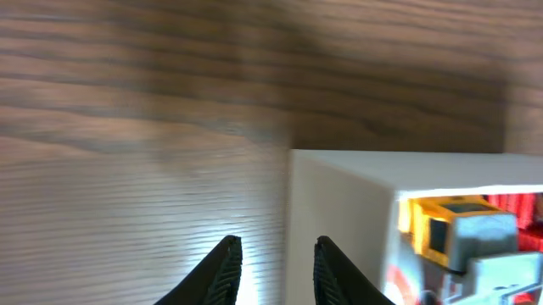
hand move to the truck at x=462, y=266 = Right: 9 cm, down: 4 cm and forward: 2 cm
